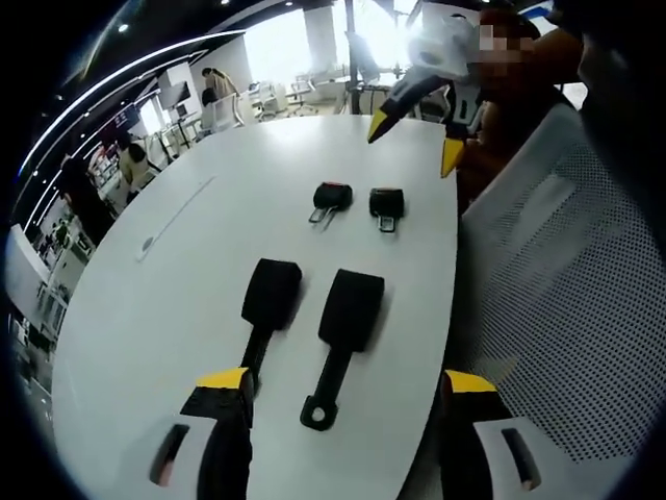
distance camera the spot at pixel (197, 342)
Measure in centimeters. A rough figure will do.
20 centimeters from the camera.

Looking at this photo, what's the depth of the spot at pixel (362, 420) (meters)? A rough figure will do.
0.15 meters or so.

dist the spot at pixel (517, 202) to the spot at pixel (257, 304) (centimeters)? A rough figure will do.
It's about 29 centimeters.

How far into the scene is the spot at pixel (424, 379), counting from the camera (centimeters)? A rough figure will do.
Somewhere near 17 centimeters.

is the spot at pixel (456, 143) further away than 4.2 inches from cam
yes

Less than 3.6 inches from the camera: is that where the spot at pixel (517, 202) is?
no

